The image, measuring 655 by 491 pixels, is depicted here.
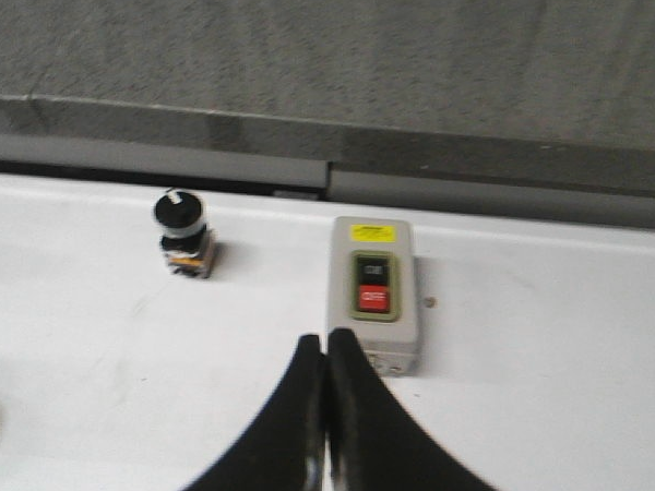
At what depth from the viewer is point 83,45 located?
0.436 meters

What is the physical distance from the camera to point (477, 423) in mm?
357

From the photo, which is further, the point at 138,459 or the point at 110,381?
the point at 110,381

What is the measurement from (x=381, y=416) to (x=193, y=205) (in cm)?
31.5

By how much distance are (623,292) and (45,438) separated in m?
0.422

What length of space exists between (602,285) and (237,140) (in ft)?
1.003

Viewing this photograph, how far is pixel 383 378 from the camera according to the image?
1.227 ft

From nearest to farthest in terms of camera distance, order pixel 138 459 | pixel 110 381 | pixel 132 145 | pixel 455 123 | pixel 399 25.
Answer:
pixel 138 459, pixel 110 381, pixel 455 123, pixel 132 145, pixel 399 25

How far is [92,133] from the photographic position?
1.368 feet

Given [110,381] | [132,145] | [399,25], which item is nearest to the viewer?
[110,381]

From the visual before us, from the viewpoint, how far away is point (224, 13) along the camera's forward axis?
47.7 cm

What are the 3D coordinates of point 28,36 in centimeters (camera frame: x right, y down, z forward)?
(-24.8, -17.3, 44.1)

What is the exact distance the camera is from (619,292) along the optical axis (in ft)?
1.393

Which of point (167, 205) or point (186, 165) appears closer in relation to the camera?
point (167, 205)

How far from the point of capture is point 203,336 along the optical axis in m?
0.386

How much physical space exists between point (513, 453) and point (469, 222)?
0.622ft

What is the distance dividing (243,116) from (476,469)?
28.3 cm

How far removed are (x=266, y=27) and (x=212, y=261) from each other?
21.1 centimetres

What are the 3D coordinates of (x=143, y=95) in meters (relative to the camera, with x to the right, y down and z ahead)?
(-0.138, -0.112, 0.399)

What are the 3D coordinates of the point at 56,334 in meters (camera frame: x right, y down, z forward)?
(-0.191, 0.063, 0.383)

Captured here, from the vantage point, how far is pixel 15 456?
1.092 feet

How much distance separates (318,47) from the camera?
0.450 metres

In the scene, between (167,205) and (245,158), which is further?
(245,158)
